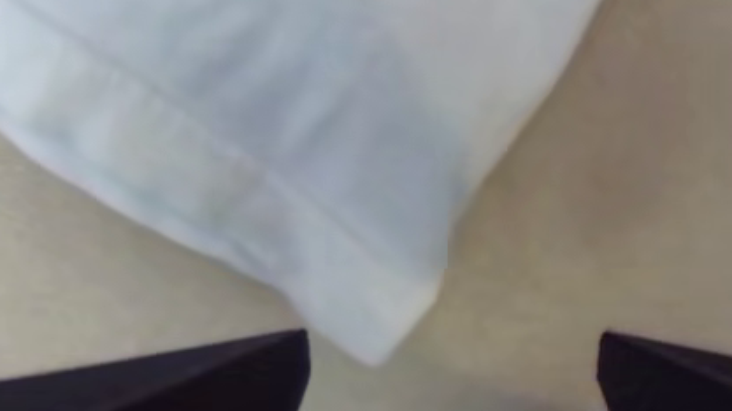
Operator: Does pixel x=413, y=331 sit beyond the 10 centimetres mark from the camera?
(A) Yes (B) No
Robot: (A)
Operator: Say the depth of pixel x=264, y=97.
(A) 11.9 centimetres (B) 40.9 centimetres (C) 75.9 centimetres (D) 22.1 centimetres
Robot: (A)
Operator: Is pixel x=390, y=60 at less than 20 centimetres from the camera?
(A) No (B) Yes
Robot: (B)
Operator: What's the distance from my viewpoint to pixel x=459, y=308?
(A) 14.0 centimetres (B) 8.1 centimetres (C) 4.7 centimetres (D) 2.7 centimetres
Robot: (A)
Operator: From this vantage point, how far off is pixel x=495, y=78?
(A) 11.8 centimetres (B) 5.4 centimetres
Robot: (A)
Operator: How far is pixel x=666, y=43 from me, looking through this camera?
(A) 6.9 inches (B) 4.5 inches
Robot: (B)
